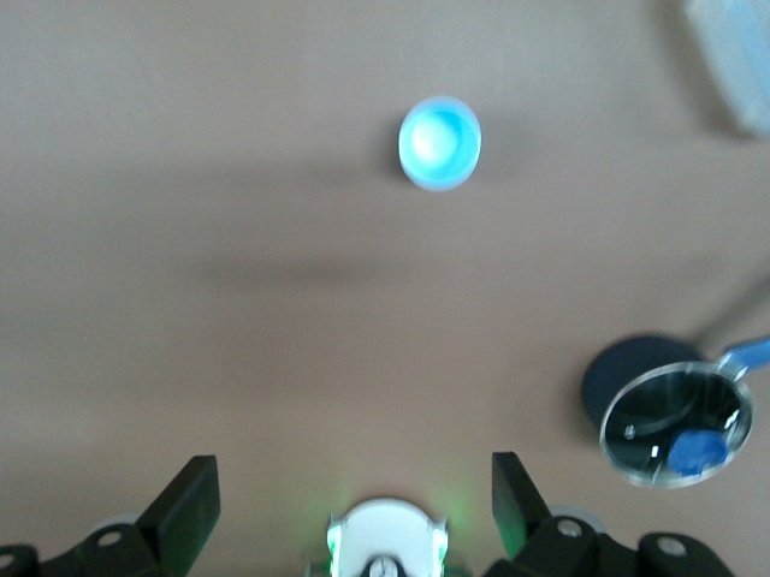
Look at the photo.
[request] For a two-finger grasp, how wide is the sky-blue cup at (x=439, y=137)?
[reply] 8.4 cm
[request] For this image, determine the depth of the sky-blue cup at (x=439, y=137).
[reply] 48.9 cm
